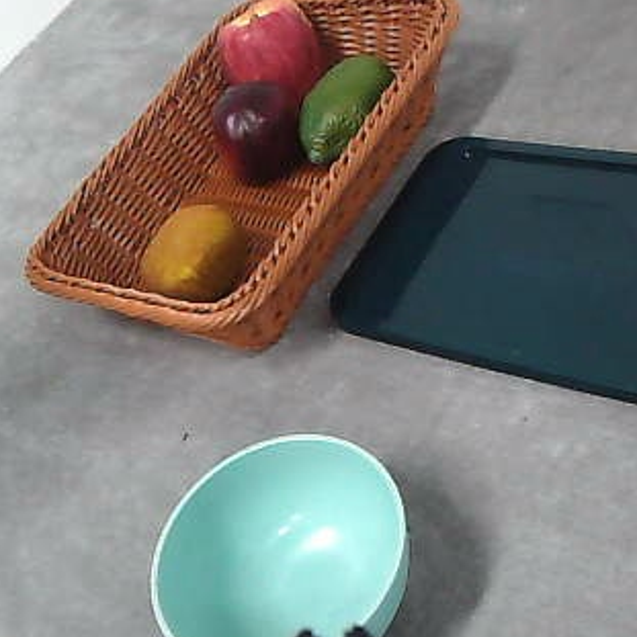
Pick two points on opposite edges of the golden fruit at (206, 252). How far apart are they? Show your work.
Physical span ≈ 5.9 cm
Edges: (150, 241), (247, 261)
Apparent span = √((247 - 150)² + (261 - 241)²) = 99 px
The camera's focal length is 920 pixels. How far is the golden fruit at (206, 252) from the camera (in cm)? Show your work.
Distance = focal length × physical span / apparent span = 920 × 5.9 / 99 = 54.8 cm
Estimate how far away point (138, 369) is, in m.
0.590
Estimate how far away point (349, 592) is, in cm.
43.2
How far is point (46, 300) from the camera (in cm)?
66.6
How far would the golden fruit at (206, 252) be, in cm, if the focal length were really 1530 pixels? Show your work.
Distance = focal length × physical span / apparent span = 1530 × 5.9 / 99 = 91.2 cm
